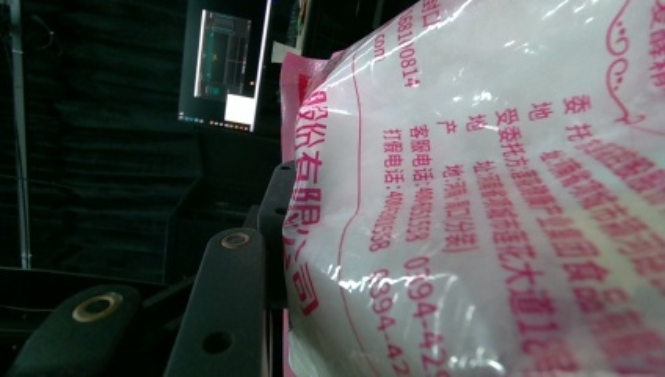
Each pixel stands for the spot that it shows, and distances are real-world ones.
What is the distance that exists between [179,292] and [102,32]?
2427 millimetres

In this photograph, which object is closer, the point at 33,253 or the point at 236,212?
the point at 236,212

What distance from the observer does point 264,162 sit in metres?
1.926

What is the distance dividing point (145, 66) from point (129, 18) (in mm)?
264

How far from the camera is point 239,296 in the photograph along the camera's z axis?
62mm

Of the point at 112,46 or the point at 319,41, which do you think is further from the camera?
the point at 112,46

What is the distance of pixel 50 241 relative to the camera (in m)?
2.252

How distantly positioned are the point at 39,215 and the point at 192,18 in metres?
1.670

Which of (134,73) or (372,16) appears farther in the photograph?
(134,73)

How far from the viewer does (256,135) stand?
179.8 centimetres

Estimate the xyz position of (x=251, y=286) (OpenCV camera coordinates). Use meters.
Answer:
(-0.015, 0.019, 0.065)

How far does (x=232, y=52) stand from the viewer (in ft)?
5.585

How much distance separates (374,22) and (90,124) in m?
1.845

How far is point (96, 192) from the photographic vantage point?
2.180m

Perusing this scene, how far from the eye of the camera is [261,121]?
1.772 meters

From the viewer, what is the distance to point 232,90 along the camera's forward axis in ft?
5.719

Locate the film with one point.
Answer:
[472, 195]

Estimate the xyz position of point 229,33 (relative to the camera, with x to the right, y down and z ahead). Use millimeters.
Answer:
(-511, -770, 1684)
